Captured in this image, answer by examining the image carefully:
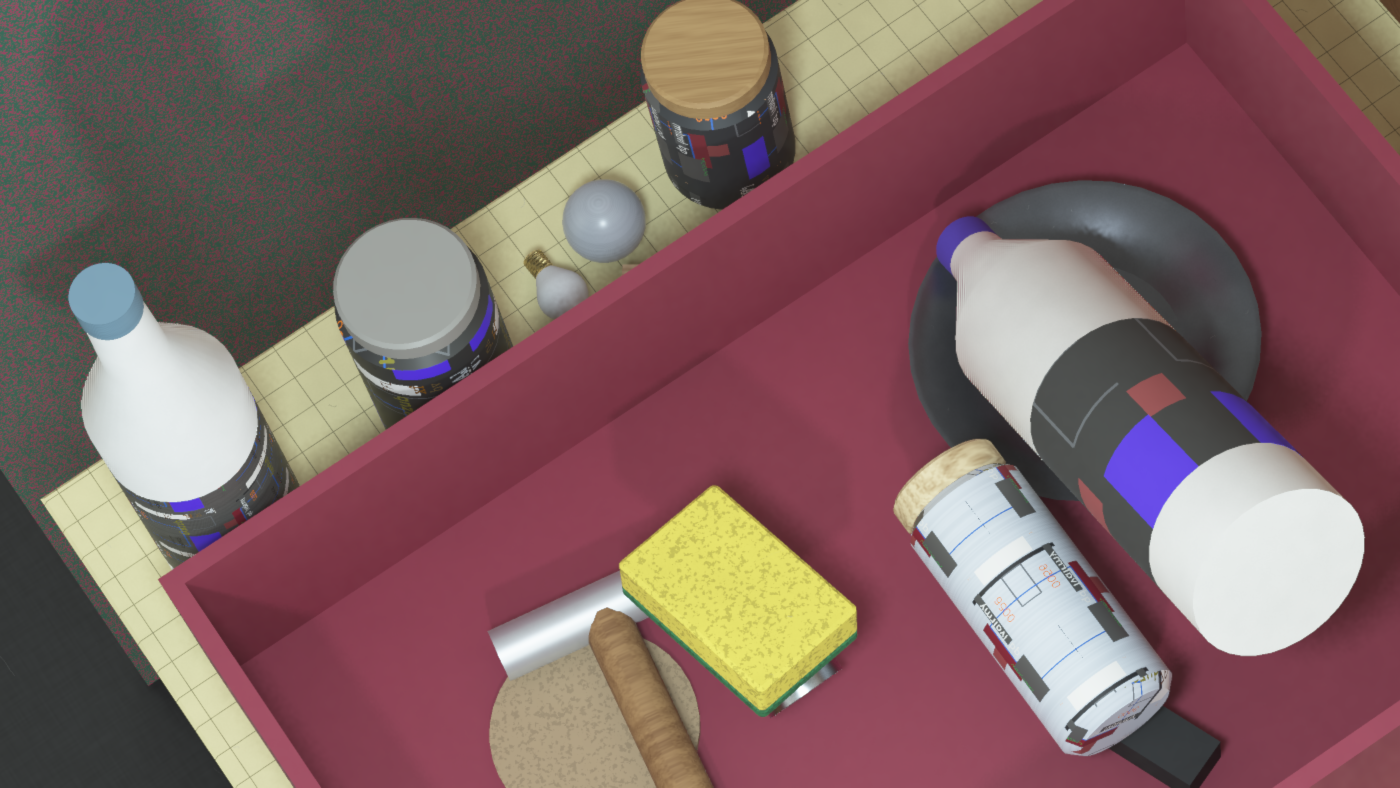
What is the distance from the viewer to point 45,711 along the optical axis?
9.927ft

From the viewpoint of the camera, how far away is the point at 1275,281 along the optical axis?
222.2 cm

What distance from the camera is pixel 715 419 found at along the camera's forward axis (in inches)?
87.71

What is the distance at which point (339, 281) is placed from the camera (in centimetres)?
212.0

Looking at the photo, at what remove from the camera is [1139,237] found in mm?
2227

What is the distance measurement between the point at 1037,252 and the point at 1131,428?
0.141m

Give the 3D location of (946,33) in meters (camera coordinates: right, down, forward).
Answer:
(0.128, -0.187, 2.303)

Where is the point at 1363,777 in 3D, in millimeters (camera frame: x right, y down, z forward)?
(304, 176, 2033)

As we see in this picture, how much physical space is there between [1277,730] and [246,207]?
773mm

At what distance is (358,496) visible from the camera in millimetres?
2134

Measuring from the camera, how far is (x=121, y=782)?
299.8 centimetres

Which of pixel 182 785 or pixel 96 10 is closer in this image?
pixel 96 10

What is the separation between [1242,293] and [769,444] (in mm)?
247

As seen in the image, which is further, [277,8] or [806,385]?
[277,8]

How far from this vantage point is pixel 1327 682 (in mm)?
2134

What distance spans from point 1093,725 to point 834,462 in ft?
0.736
